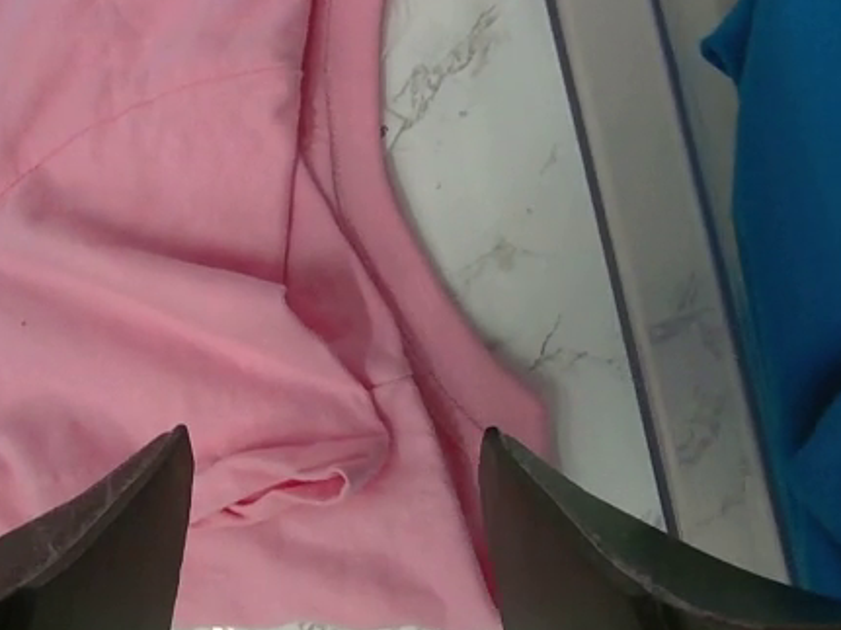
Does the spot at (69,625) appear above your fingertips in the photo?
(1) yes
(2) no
(2) no
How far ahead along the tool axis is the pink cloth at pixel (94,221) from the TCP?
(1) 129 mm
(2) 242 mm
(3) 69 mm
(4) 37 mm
(1) 129 mm
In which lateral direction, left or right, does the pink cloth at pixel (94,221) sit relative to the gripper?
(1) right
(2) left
(2) left
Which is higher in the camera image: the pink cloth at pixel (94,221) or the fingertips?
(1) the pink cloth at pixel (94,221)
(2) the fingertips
(1) the pink cloth at pixel (94,221)
